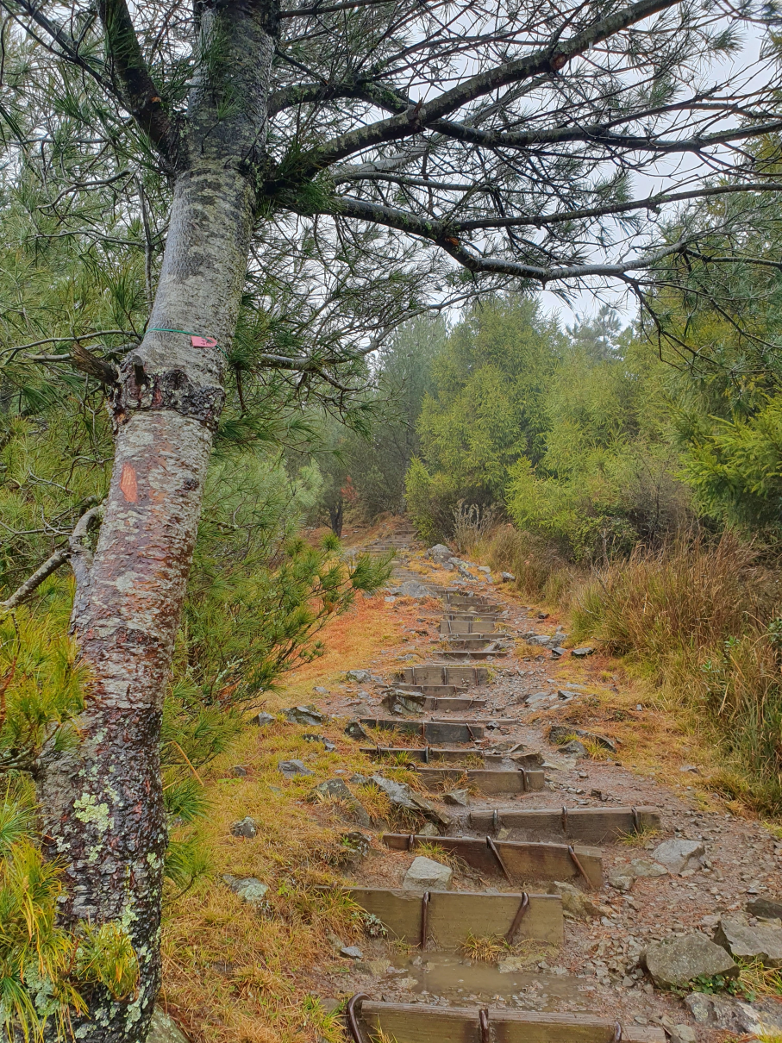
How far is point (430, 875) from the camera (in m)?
2.527
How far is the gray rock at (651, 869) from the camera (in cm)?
275.3
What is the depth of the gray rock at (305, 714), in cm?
454.5
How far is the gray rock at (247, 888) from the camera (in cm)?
213.3
